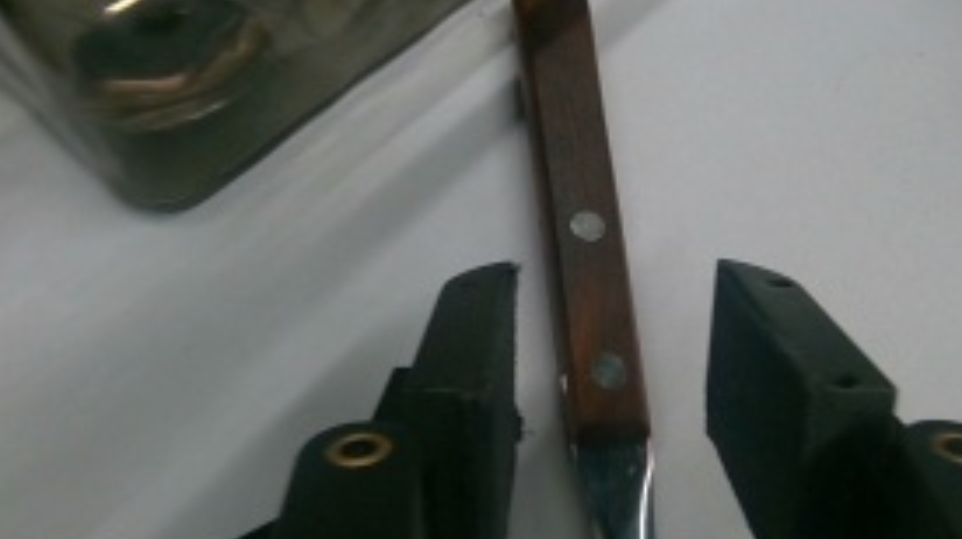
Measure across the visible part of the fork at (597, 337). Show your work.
Physical size ≈ 1.3 cm
Edge pixels: (559, 343), (636, 332)
Size in the image = sqrt((636 - 559)^2 + (343 - 332)^2) = 78 px
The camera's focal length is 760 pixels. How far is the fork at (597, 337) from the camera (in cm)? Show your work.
Depth = focal length * physical size / size in the image = 760 * 1.3 / 78 = 12.7 cm
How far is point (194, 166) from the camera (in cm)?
12.9
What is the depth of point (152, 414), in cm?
11.9
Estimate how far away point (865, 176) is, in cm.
16.0
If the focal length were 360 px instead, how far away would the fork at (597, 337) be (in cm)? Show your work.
Depth = focal length * physical size / size in the image = 360 * 1.3 / 78 = 6.0 cm
